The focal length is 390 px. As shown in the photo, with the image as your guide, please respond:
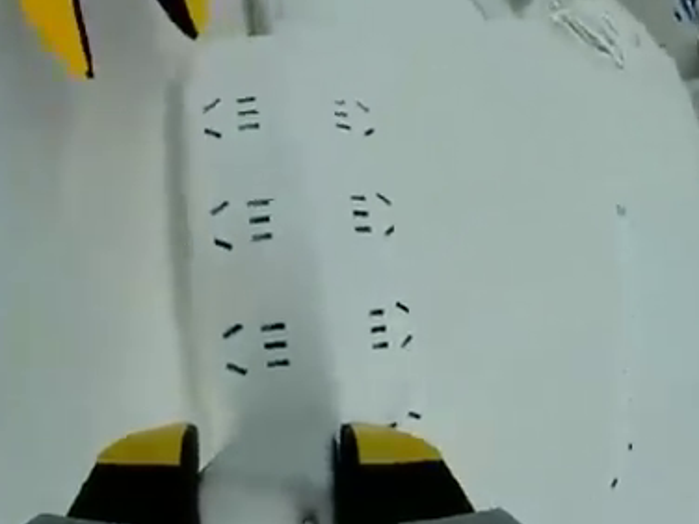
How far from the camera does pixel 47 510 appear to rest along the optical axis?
0.357 feet

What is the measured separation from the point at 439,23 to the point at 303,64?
148mm

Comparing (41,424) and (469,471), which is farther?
(469,471)

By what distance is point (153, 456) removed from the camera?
7.8 centimetres

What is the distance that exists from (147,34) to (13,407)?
7.84 inches

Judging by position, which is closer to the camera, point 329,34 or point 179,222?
point 179,222

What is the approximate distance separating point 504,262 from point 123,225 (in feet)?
0.662

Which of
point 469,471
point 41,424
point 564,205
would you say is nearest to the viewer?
point 41,424

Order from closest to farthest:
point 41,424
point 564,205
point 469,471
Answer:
point 41,424, point 469,471, point 564,205

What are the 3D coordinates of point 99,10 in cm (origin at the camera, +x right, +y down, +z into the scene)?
(-13.3, -14.6, 15.6)

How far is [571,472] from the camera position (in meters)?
0.222

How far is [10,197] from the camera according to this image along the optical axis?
127mm

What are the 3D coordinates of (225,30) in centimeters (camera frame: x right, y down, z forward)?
(-6.2, -12.8, 18.2)

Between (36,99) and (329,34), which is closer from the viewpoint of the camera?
(36,99)

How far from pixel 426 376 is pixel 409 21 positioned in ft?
0.736

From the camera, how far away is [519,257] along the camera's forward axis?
22.6 cm

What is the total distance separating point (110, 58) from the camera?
0.509 ft

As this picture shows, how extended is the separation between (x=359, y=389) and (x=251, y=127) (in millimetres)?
109

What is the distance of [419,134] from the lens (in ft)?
0.700

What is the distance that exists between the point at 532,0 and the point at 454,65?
155 millimetres

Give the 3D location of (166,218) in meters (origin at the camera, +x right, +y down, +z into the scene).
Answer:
(-0.078, -0.019, 0.155)

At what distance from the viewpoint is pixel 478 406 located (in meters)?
0.197

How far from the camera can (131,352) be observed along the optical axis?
0.140 metres
